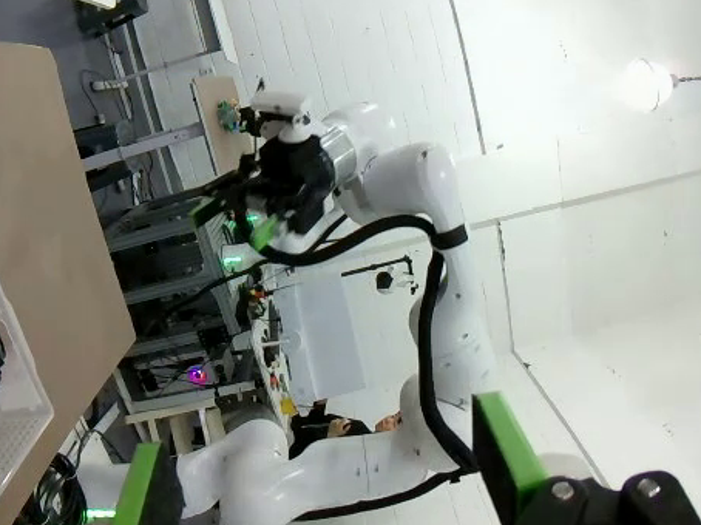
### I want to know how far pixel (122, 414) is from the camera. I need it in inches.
106.5 in

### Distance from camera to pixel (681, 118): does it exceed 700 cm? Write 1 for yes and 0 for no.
0

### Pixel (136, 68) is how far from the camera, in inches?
150.7 in

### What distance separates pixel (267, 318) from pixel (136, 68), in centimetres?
234.6 cm

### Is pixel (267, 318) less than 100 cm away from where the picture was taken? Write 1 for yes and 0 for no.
0

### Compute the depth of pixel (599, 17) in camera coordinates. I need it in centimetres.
416.4 cm

